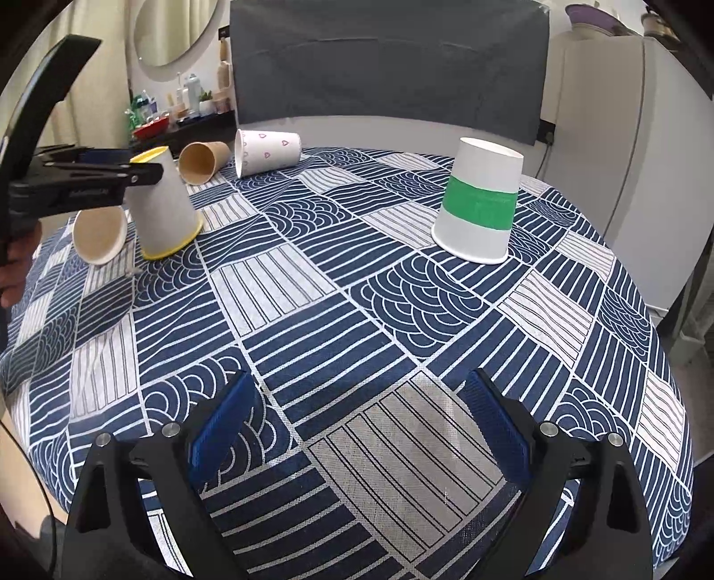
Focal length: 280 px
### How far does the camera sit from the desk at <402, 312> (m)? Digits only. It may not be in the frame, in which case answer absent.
0.173

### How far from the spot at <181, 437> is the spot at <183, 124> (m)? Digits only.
1.183

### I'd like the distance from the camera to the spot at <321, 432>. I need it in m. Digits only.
0.118

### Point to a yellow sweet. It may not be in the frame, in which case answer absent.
absent

